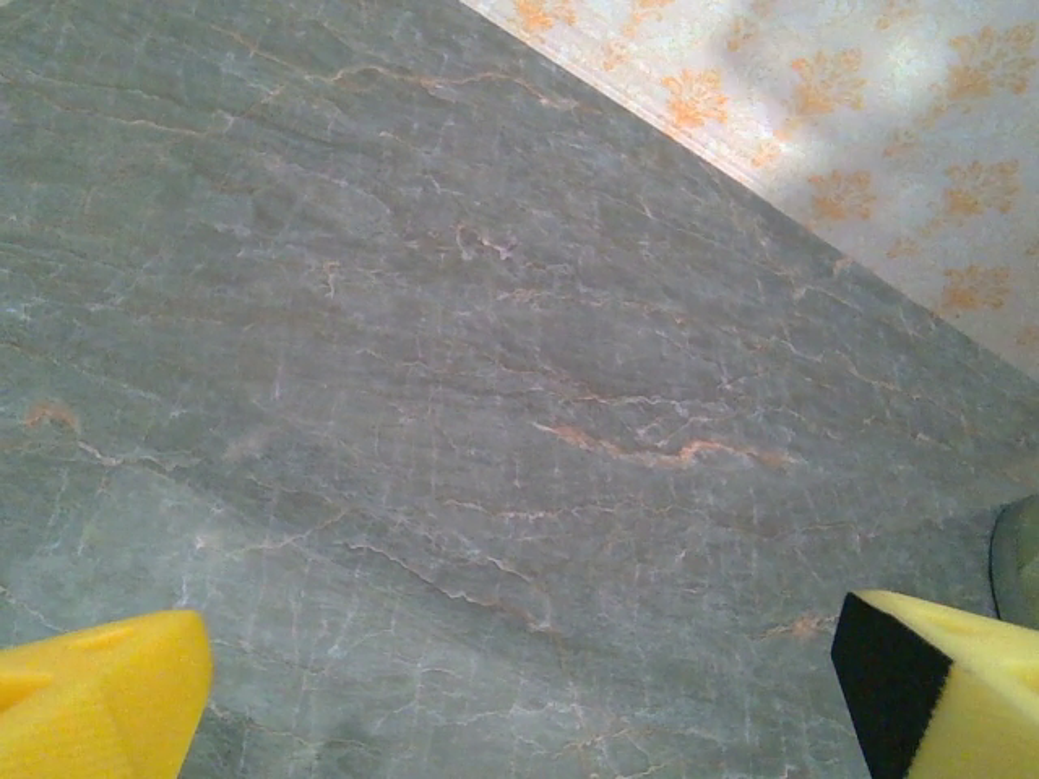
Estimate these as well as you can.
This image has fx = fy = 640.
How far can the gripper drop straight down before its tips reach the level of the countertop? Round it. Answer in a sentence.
The tips are 19 centimetres up.
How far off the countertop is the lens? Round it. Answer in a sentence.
It's 28 centimetres up.
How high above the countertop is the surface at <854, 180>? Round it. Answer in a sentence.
It's 5 centimetres up.
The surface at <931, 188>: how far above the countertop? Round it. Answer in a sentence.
Its height is 8 centimetres.
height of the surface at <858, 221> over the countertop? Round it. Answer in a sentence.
It's 3 centimetres up.
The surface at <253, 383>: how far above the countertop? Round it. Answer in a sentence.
Its height is 0 centimetres.
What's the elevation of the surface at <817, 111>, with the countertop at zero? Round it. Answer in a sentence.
It's 8 centimetres up.
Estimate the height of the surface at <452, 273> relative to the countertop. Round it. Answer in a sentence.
It's 0 centimetres up.
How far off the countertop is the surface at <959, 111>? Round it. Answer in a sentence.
Its height is 13 centimetres.
